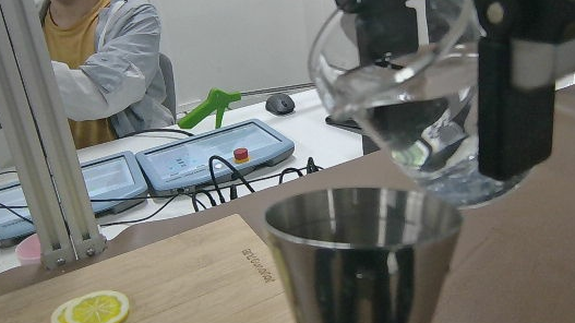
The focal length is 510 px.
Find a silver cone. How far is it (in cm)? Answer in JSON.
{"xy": [361, 254], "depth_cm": 9.9}
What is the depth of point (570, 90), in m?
1.033
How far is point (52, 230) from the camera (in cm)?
58.2
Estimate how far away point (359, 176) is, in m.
0.757
